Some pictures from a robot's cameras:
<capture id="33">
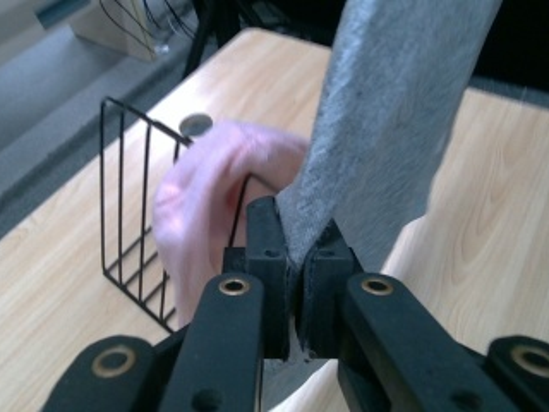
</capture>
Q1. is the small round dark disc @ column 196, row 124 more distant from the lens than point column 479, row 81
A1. No

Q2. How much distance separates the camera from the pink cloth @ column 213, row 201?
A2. The camera is 22.3 centimetres from the pink cloth @ column 213, row 201.

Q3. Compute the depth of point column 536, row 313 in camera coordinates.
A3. Looks like 35.9 centimetres.

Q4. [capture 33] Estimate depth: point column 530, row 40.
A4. That's 114.5 centimetres.

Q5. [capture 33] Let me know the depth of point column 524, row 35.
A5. I'd estimate 115.2 centimetres.

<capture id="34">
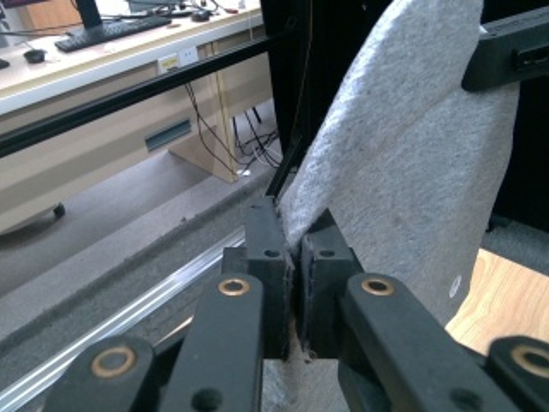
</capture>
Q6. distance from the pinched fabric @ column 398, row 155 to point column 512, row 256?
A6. Around 136.1 centimetres.

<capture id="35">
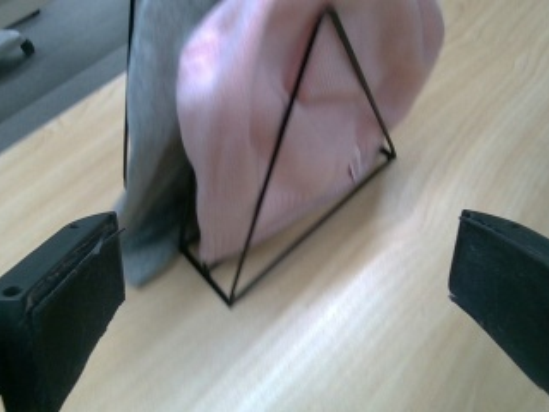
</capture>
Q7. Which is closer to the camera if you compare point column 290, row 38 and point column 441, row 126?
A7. Point column 290, row 38 is closer.

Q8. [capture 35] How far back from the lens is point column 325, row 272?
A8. Estimated at 28.2 centimetres.

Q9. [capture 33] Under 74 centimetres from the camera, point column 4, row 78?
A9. No

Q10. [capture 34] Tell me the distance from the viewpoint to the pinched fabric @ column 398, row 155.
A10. Depth: 16.5 centimetres.

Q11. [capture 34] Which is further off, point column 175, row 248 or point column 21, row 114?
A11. Point column 175, row 248 lies farther out.

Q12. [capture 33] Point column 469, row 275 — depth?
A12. 38.2 centimetres, roughly.

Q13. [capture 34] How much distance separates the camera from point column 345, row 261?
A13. That's 8.1 centimetres.

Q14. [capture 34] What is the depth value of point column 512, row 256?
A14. Point column 512, row 256 sits about 129.5 centimetres away.

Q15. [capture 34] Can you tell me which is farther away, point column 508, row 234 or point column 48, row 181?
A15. Point column 508, row 234, by depth.

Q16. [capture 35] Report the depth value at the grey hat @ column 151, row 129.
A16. Estimated at 19.2 centimetres.

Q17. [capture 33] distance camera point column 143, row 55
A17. I'd estimate 166.4 centimetres.

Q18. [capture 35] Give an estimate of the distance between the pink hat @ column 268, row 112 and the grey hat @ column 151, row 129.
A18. Approximately 6.3 centimetres.

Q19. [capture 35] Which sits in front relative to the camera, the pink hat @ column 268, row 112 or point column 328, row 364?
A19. The pink hat @ column 268, row 112 sits closer.

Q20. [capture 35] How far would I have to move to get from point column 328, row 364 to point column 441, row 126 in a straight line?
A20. Close to 23.5 centimetres.

